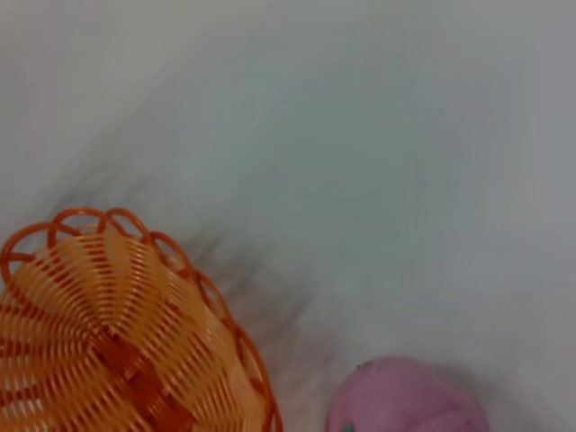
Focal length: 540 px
- Checking: how far is pixel column 19, row 65 from my camera right now? I need it in mm.
- roughly 393 mm
- Checking: how far is pixel column 269, row 21 from my camera right now? I need it in mm.
- roughly 348 mm
- Checking: how far is pixel column 218, row 156 from my camera right now? I need it in mm.
- roughly 316 mm
- Checking: how far is pixel column 344, row 187 from my camera right now? I need it in mm.
- roughly 287 mm
- Checking: how far is pixel column 525, row 229 from my camera right now? I need it in mm.
- roughly 254 mm
- Checking: how far is pixel column 422, row 304 from my camera right now? I need it in mm.
- roughly 252 mm
- Pixel column 536, row 70: more than 450 mm from the lens or not? Write 1 for yes and 0 for no.
- 0
